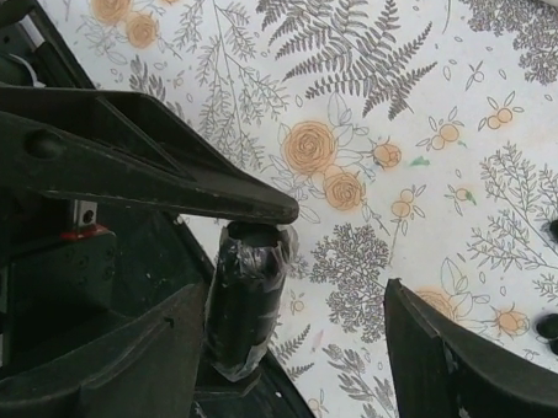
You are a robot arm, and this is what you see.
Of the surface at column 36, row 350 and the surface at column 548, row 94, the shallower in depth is the surface at column 36, row 350.
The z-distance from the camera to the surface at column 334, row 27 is three hundred fifty-six millimetres.
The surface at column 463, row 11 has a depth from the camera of three hundred twenty-nine millimetres.
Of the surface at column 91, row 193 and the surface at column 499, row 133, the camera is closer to the surface at column 91, row 193.
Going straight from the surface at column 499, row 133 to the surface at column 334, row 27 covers one hundred thirty-nine millimetres.
